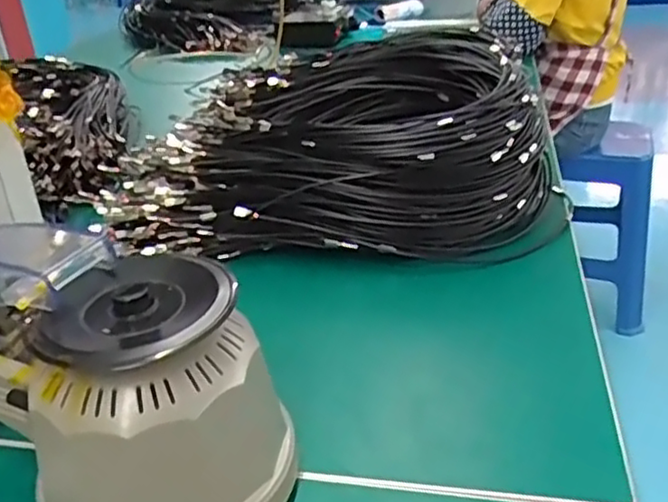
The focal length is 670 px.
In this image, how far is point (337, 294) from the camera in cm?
64.3

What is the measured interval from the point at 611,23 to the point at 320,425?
134.7 cm

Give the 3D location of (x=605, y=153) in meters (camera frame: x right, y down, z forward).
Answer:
(0.681, -0.246, 1.690)

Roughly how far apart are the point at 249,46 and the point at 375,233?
1144 millimetres

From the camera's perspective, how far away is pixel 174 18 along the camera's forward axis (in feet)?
5.858

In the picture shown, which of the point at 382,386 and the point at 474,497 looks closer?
the point at 474,497

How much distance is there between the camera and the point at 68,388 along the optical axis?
358 mm

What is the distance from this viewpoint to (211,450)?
1.391 feet

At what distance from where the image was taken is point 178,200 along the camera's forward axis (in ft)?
2.461

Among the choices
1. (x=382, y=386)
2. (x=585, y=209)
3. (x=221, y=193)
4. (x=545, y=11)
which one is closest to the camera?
(x=382, y=386)

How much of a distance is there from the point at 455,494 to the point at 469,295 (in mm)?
251

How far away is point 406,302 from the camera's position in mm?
637

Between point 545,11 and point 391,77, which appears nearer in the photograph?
point 391,77

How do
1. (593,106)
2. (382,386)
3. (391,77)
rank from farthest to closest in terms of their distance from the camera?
(593,106) > (391,77) > (382,386)

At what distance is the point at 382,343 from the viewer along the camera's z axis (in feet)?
1.918

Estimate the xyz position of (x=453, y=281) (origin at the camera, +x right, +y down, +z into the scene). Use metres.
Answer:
(0.118, 0.030, 0.663)

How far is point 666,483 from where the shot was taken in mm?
1809

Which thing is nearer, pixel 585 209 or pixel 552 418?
pixel 552 418

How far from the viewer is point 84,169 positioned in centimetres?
93.4

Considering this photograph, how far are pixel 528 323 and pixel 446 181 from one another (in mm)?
166

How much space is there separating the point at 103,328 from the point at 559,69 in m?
1.426

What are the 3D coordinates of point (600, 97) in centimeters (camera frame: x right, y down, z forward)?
(64.7, -37.1, 163.2)

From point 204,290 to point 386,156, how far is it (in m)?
0.340
